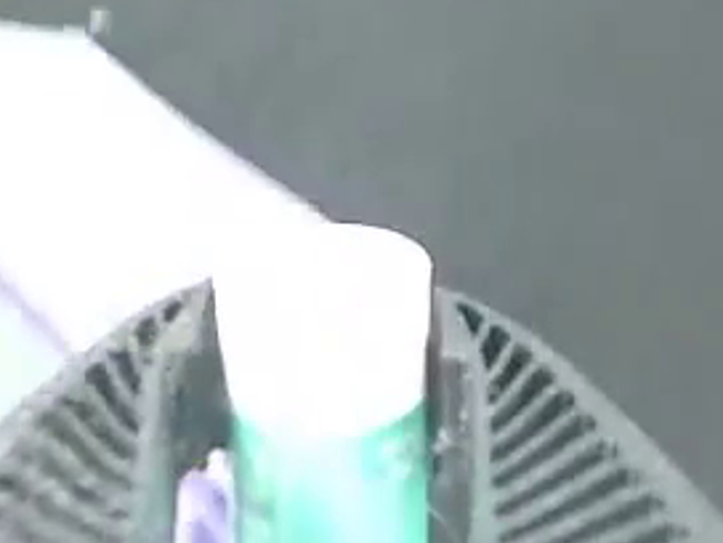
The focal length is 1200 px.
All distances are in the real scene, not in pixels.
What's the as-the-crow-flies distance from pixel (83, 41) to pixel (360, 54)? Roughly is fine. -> 9 centimetres
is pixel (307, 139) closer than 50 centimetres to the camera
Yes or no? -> yes
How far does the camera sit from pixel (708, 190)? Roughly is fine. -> 37 centimetres
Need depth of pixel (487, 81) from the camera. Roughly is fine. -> 38 centimetres
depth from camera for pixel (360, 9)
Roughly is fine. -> 39 centimetres
